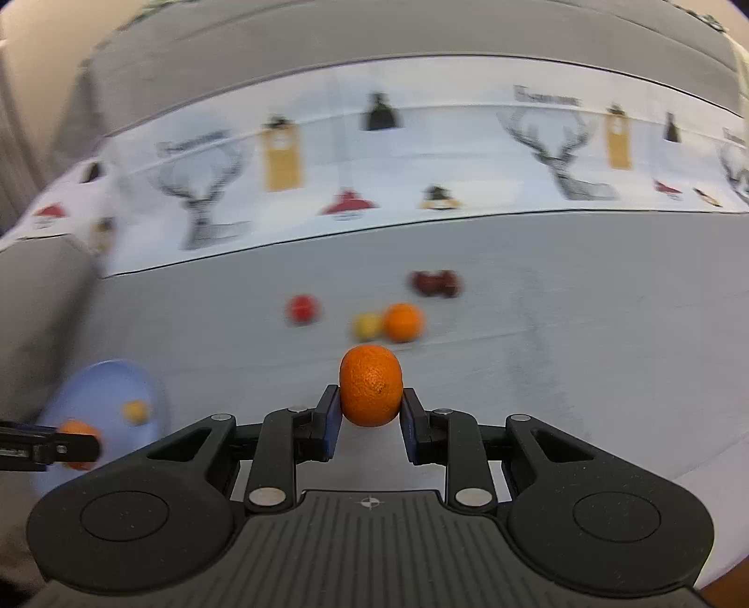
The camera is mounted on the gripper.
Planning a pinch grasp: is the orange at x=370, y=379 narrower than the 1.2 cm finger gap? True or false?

False.

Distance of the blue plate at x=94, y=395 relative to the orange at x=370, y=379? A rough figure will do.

37 cm.

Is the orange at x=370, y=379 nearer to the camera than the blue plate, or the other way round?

The orange.

